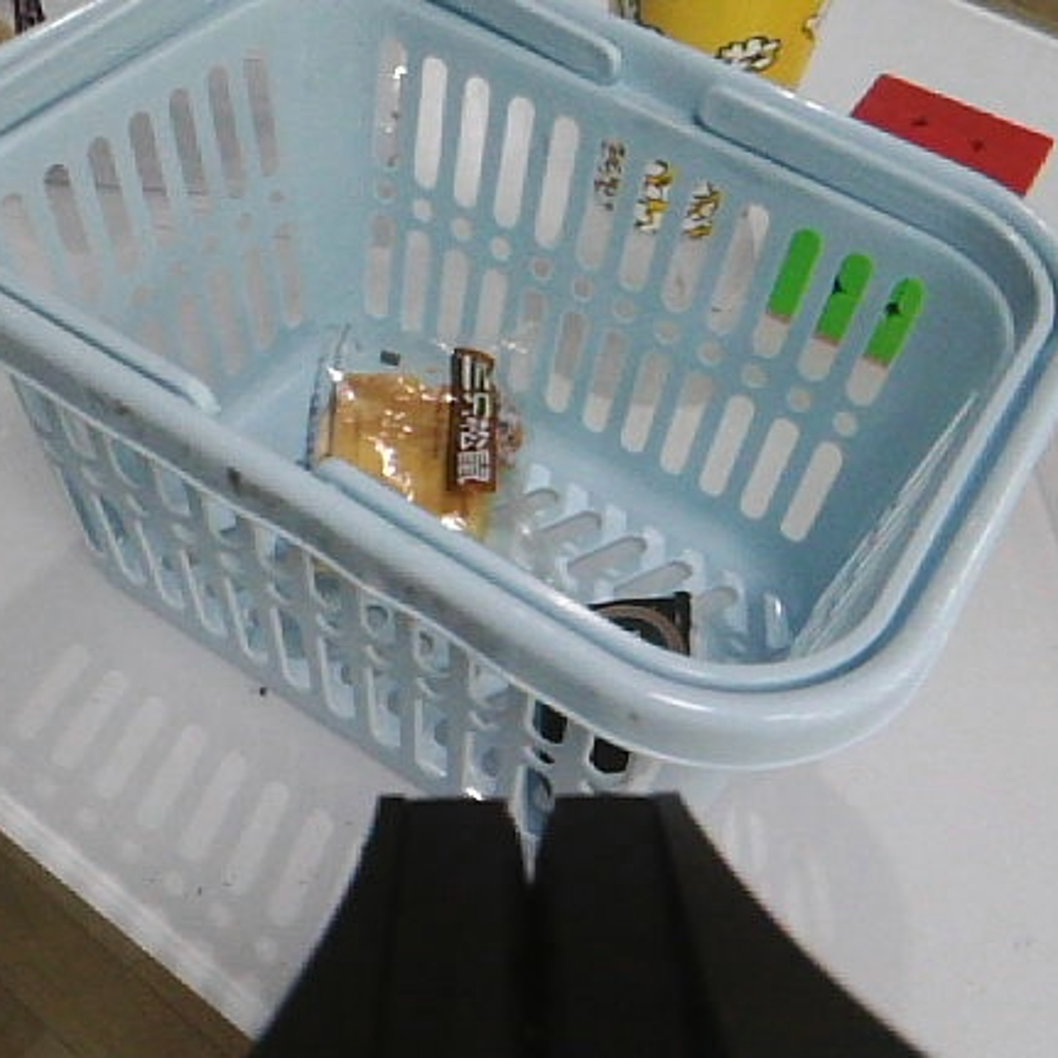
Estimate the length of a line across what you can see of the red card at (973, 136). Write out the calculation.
Actual span ~ 8.6 cm
Edges: (871, 89), (1040, 168)
Apparent span = sqrt((1040 - 871)**2 + (168 - 89)**2) = 187 px
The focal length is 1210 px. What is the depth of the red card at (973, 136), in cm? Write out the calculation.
Distance from the camera = focal length * actual span / apparent span = 1210 * 8.6 / 187 = 55.6 cm
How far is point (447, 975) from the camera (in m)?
0.087
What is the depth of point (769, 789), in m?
0.453
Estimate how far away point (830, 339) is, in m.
0.422
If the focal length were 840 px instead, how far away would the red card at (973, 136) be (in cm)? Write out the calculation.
Distance from the camera = focal length * actual span / apparent span = 840 * 8.6 / 187 = 38.6 cm
